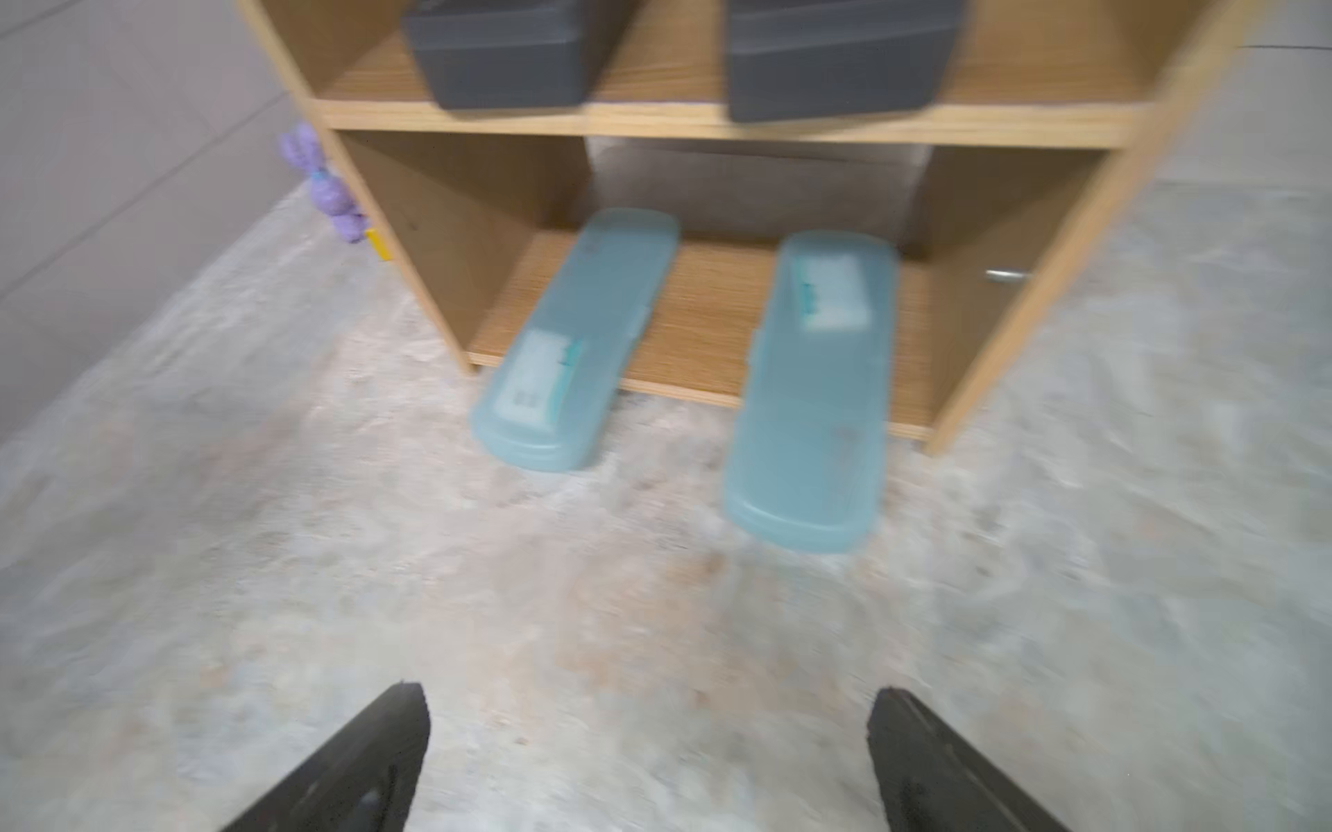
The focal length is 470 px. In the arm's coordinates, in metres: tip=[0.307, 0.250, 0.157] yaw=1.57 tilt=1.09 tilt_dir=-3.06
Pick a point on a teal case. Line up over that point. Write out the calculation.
Teal case: pixel (802, 489)
Where the gripper would land: (698, 753)
Gap right in the picture ≈ 0.060 m
Gap up in the picture ≈ 0.102 m
Picture right, in the arm's axes = (cos(yaw), sin(yaw)) = (cos(1.57), sin(1.57)) = (0.001, 1.000)
Picture up, in the arm's axes = (-sin(yaw), cos(yaw)) = (-1.000, 0.001)
Move = gap right × picture right + gap up × picture up = 0.060 × (0.001, 1.000) + 0.102 × (-1.000, 0.001) = (-0.102, 0.060) m
Target = tip + move = (0.307, 0.250) + (-0.102, 0.060) = (0.205, 0.310) m
Distance to move = √((-0.102)² + 0.060²) = 0.118 m
Lined up before the move (within 0.02 m)? 0.118 ≥ 0.02, so no
